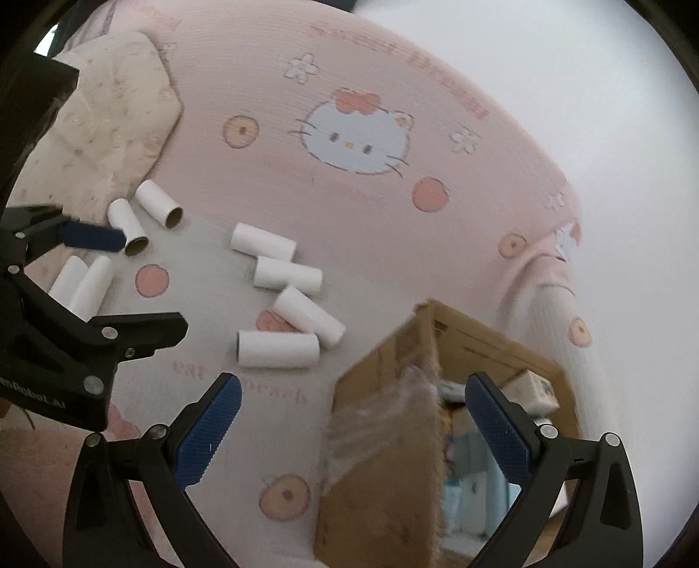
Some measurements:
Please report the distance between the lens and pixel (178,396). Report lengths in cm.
23.8
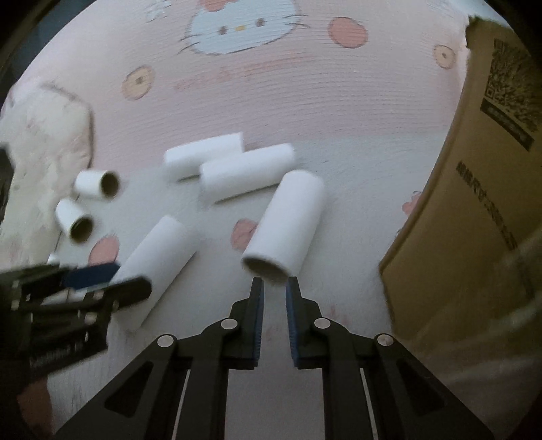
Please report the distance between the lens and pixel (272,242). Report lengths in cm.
15.1
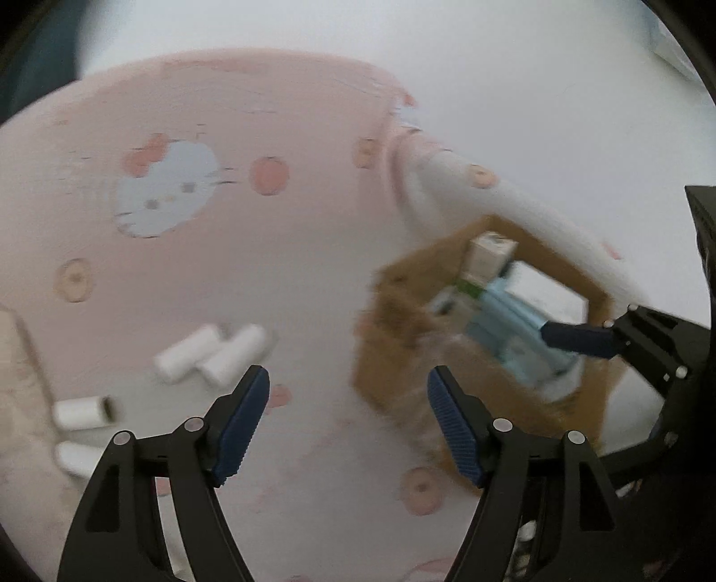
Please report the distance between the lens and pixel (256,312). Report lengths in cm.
40.4
